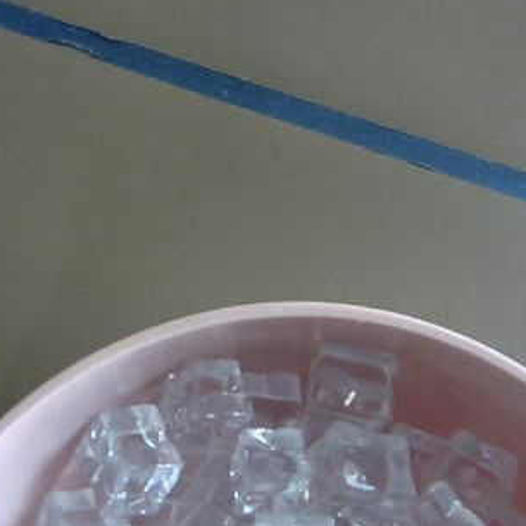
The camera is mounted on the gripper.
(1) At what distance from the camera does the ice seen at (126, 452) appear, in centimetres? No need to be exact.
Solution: The ice seen at (126, 452) sits about 23 centimetres away.
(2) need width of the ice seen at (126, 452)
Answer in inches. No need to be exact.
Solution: Close to 1 inch.
